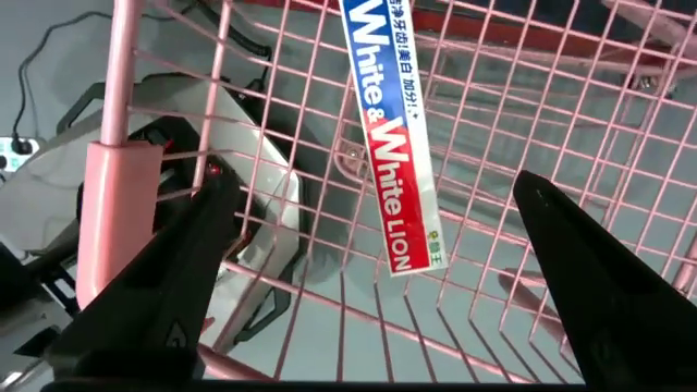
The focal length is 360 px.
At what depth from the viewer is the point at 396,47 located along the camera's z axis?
17.7 cm

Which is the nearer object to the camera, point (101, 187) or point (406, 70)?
point (101, 187)

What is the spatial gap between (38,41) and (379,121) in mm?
1159

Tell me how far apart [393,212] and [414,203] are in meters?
0.012

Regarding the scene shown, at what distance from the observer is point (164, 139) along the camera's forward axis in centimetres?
69.4

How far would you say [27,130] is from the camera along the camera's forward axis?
97.8cm

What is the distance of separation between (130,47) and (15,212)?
85.1cm

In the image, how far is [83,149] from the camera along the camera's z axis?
0.675 metres

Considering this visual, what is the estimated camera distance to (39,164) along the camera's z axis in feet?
2.266

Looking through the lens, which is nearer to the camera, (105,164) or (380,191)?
(105,164)

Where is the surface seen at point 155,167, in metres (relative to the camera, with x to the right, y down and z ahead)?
(-0.083, -0.013, 0.152)

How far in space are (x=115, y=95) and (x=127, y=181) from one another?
32 mm

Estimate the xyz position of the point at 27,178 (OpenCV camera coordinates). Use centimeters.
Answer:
(-63.6, -3.9, 70.1)

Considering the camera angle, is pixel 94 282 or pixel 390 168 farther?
pixel 390 168

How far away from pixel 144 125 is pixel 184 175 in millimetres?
116

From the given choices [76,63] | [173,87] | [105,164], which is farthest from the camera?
[76,63]

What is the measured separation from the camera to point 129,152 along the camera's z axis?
0.134 m

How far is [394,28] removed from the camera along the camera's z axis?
176 mm

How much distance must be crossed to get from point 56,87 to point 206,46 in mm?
475

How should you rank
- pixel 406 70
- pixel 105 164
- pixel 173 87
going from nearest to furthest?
pixel 105 164
pixel 406 70
pixel 173 87

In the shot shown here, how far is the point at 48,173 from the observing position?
2.273ft

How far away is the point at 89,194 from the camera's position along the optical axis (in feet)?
0.426

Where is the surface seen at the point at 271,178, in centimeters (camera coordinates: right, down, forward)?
(-13.8, -3.5, 64.5)
